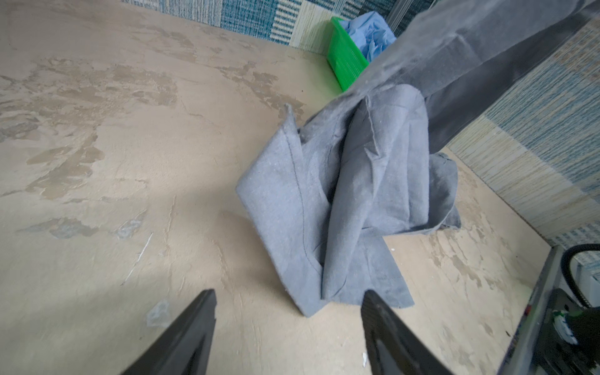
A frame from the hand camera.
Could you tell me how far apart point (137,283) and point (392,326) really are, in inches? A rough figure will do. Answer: 7
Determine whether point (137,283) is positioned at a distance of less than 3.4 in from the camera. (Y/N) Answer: N
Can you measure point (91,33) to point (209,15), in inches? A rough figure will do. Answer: 11
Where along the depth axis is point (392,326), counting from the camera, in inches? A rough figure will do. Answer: 3
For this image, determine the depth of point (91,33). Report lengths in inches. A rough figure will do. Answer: 12
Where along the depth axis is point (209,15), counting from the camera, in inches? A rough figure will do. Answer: 20
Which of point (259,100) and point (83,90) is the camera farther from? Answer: point (259,100)
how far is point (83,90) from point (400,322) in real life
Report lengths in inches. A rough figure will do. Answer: 14
